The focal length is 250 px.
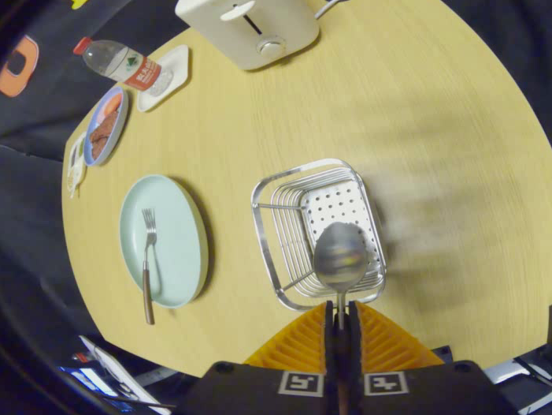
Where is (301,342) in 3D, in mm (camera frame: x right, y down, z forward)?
(7, 69, 98)

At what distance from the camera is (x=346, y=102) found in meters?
0.25

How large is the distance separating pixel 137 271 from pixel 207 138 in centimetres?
26.6

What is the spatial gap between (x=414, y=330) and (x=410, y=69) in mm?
331

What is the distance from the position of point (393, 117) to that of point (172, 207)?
1.019 ft

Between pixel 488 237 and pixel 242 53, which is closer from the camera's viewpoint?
pixel 488 237

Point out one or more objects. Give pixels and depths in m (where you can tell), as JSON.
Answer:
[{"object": "worktop", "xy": [432, 125], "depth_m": 0.208}, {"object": "pale green plate", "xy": [181, 237], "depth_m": 0.332}, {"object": "spoon", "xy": [340, 256]}, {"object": "small food dish", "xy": [106, 125]}, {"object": "wire cutlery holder", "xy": [275, 221]}]

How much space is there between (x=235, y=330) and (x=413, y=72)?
1.399 ft

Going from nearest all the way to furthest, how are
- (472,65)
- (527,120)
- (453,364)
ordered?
(453,364) < (527,120) < (472,65)

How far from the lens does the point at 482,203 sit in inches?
7.14

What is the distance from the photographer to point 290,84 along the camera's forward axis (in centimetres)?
28.4

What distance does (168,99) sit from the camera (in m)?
0.39

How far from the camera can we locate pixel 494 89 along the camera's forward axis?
0.567 ft

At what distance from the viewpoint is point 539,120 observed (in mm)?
154

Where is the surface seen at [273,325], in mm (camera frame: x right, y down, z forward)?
(-12, 160, 274)

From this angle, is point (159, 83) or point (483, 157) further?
point (159, 83)

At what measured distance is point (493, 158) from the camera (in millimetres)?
177

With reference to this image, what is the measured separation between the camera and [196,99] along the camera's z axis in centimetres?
35.3
